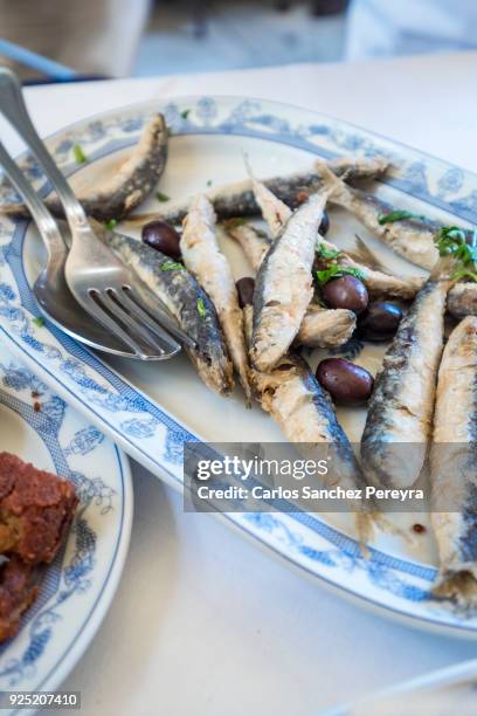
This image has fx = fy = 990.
Is the small fried fish at (215, 279) in front of the spot at (251, 83), as seen from the camera?

Yes

distance from camera to the black olive at (345, 380)?

0.378 m

How much distance separates the camera from the spot at (61, 356)?

0.382 m

What distance is the spot at (87, 239) from the camera at?

0.439 m

How far is the spot at (461, 504) from where the picture was taken?

0.335 m

Distance between the spot at (251, 83) and the small fried fish at (215, 279) please

0.205 m

Straight-line distance, the spot at (461, 504) to the black olive at (345, 380)?

0.069 m

